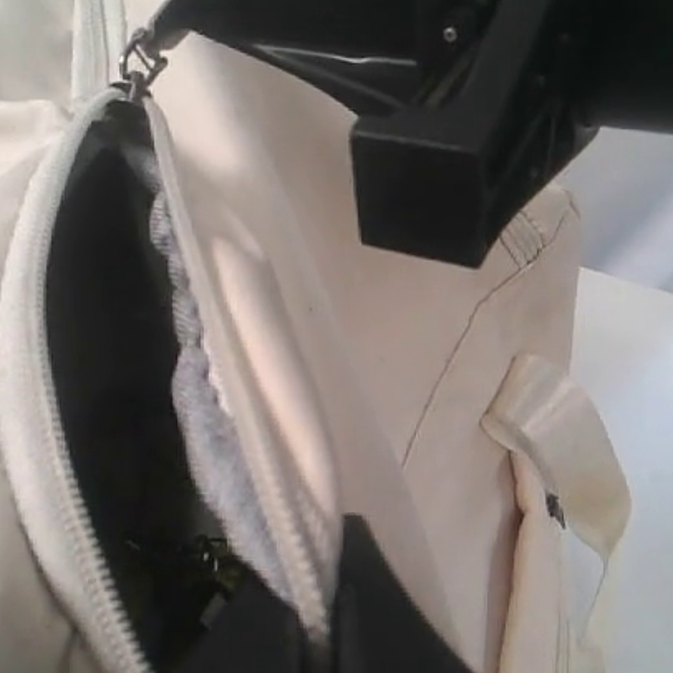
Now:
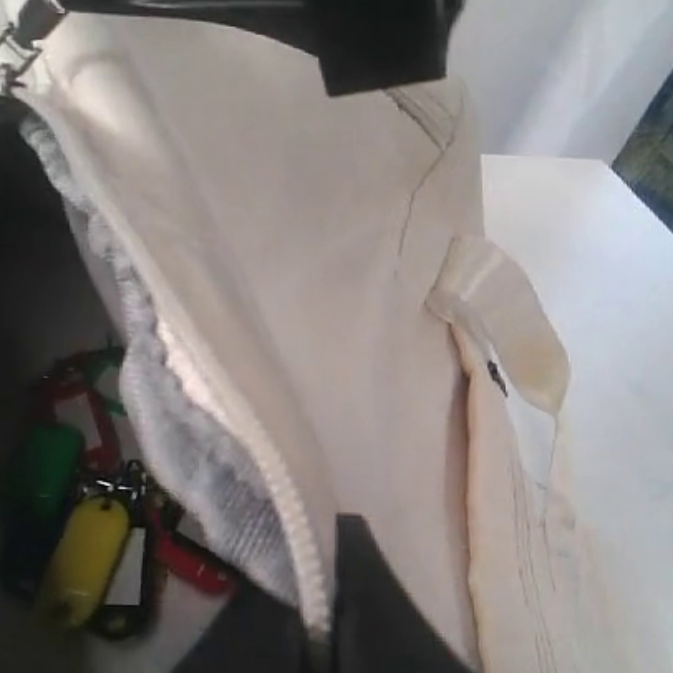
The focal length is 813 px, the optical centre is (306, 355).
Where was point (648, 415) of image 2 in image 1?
out of view
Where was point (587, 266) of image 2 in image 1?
[669, 410]
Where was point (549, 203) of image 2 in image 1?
[640, 332]
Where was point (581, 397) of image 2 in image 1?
[640, 555]
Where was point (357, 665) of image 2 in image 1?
on the gripper
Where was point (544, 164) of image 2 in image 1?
[641, 291]
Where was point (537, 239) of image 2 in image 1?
[622, 369]
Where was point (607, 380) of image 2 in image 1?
[671, 543]
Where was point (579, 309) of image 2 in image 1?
[653, 456]
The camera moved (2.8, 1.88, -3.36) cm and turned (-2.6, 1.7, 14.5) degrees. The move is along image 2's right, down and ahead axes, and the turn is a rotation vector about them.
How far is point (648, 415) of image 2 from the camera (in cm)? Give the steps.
Same point in image 1: out of view, so can't triangulate
Depth by eye ~ 56.3 cm
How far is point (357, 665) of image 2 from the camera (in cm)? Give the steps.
Same point in image 1: it moves with the camera, so can't triangulate
Depth by eye ~ 7.8 cm
